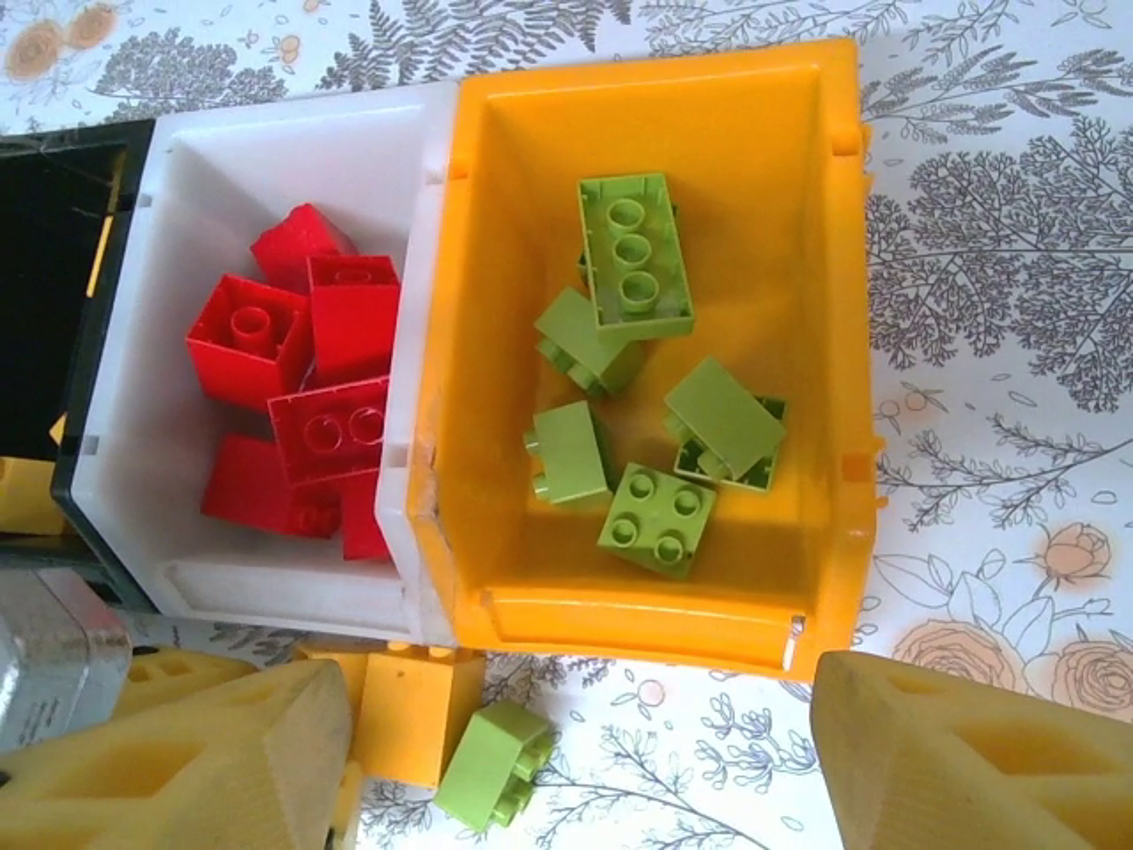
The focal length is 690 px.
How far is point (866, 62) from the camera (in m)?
0.27
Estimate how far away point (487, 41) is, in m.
0.32
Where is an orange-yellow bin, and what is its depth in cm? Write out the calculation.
Position in the image: (753, 133)
Edges: (637, 655), (653, 60)
Size in pixels = √((653 - 637)² + (655 - 60)²) = 595 px
Real size ≈ 17.7 cm
Depth = focal length · real size / size in pixels = 690 · 17.7 / 595 = 20.5 cm
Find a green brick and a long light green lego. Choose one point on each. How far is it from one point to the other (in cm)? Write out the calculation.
Green brick: at (631, 264), depth ≈ 22.6 cm
Long light green lego: at (714, 411), depth ≈ 19.9 cm
Offset in the image plane ≈ 5.3 cm
Depth offset = 22.6 - 19.9 = 2.7 cm
Total distance = √(offset in the image plane² + depth offset²) = √(5.3² + 2.7²) = 5.9 cm
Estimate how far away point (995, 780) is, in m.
0.06
